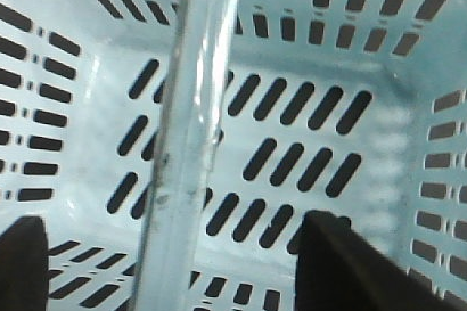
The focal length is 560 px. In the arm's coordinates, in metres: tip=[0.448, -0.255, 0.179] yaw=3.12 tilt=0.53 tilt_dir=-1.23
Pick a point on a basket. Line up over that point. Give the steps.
Basket: pixel (378, 95)
Going straight down, the gripper lands at: (184, 249)
Error right in the picture ~ 0.084 m
Error up in the picture ~ 0.071 m
Picture right, in the arm's axes = (cos(yaw), sin(yaw)) = (cos(3.12), sin(3.12)) = (-1.000, 0.022)
Picture up, in the arm's axes = (-sin(yaw), cos(yaw)) = (-0.022, -1.000)
Move = error right * picture right + error up * picture up = 0.084 * (-1.000, 0.022) + 0.071 * (-0.022, -1.000) = (-0.086, -0.069) m
Goal = tip + move = (0.448, -0.255) + (-0.086, -0.069) = (0.362, -0.324) m
Length of the move = sqrt((-0.086)**2 + (-0.069)**2) = 0.110 m
Lined up before moving (within 0.02 m)? 0.110 >= 0.02, so no
